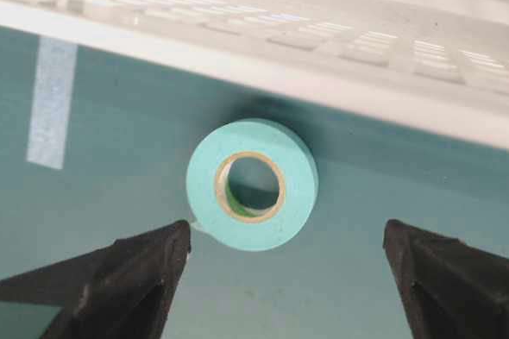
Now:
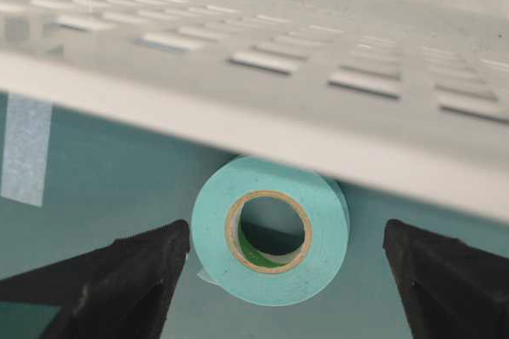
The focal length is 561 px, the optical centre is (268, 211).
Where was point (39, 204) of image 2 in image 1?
[59, 167]
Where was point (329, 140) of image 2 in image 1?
[251, 62]
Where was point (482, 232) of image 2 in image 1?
[427, 188]
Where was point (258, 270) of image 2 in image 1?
[241, 220]
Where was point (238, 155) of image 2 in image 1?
[227, 122]
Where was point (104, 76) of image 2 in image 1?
[117, 25]
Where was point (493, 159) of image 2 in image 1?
[350, 74]
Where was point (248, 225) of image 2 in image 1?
[234, 184]
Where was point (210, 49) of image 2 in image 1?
[190, 19]
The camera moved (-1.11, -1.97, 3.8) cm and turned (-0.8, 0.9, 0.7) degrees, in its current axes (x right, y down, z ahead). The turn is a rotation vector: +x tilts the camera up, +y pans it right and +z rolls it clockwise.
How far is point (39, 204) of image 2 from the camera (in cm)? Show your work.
In image 1: (59, 167)
Lens distortion: small
Without the rotation = (59, 167) rotated by (0.8, -0.9, -0.7) degrees = (48, 161)
Shift in y = 161 - 204 = -43 px
Pixels from centre = 161 - 211 = -50 px
Depth = (focal length * move down - pixels from centre * move ahead) / shift = (561 * (-1.97) - (-50) * 3.8) / (-43) = (-1105.17 - (-190)) / (-43) = -915.17 / (-43) = 21.3 cm
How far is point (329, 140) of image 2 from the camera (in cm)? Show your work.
In image 1: (251, 62)
Lens distortion: small
Without the rotation = (251, 62) rotated by (0.8, -0.9, -0.7) degrees = (240, 54)
Shift in x = 240 - 329 = -89 px
Pixels from centre = 240 - 268 = -28 px
Depth = (focal length * move right - pixels from centre * move ahead) / shift = (561 * (-1.11) - (-28) * 3.8) / (-89) = (-622.71 - (-106.4)) / (-89) = -516.31 / (-89) = 5.8 cm
